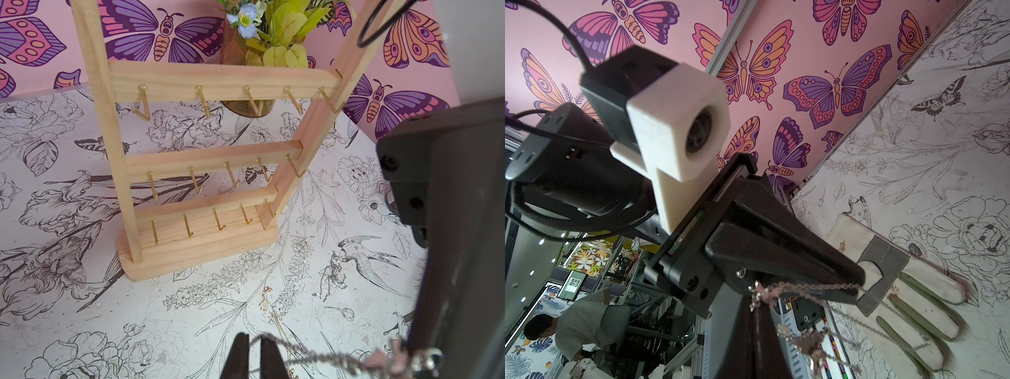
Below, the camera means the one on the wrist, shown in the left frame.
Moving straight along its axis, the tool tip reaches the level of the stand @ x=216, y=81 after 6 inches.
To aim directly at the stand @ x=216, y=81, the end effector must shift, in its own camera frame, up.
